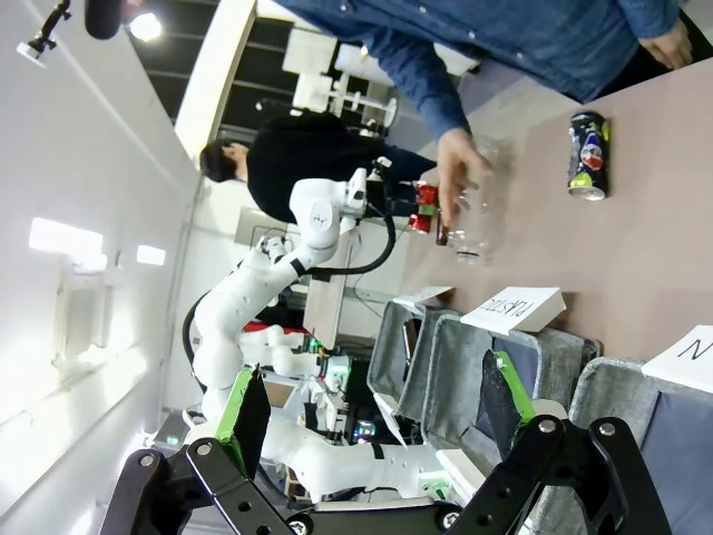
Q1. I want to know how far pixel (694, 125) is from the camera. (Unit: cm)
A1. Approximately 31.0 centimeters.

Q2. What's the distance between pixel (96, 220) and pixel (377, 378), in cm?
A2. 260.0 centimeters or so.

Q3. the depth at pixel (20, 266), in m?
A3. The depth is 1.676 meters.

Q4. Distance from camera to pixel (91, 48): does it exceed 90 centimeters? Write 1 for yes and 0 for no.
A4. 1

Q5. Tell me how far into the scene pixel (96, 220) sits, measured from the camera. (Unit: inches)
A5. It's about 100.4 inches away.

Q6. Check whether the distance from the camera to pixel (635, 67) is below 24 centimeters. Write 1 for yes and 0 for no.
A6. 0

